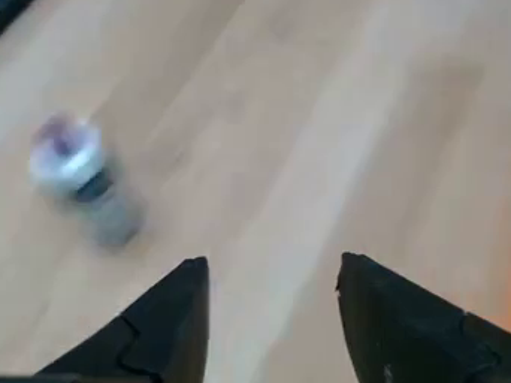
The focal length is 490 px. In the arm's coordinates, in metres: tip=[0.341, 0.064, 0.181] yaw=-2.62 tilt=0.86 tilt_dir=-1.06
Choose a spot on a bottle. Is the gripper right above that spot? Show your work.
Bottle: at (69, 160)
Going straight down, the gripper lands at: (241, 380)
Gap right in the picture ≈ -0.083 m
Gap up in the picture ≈ 0.085 m
Picture right, in the arm's axes = (cos(yaw), sin(yaw)) = (cos(-2.62), sin(-2.62)) = (-0.867, -0.498)
Picture up, in the arm's axes = (-sin(yaw), cos(yaw)) = (0.498, -0.867)
Move = gap right * picture right + gap up * picture up = -0.083 * (-0.867, -0.498) + 0.085 * (0.498, -0.867) = (0.114, -0.032) m
Target = tip + move = (0.341, 0.064) + (0.114, -0.032) = (0.455, 0.032) m
Length of the move = sqrt(0.114^2 + (-0.032)^2) = 0.118 m
Lined up (within 0.02 m)? 0.118 >= 0.02, so no
